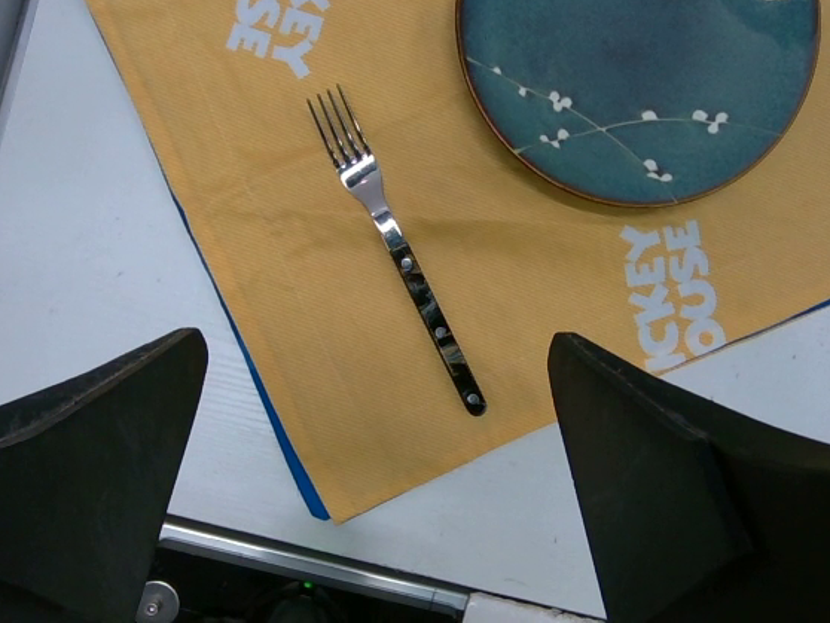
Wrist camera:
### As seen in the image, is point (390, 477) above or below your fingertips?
Below.

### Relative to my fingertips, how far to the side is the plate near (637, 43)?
Right by 149 mm.

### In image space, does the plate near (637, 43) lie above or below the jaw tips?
Above.

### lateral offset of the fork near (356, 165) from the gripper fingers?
Left by 21 mm.

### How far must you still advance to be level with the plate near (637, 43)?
251 mm.

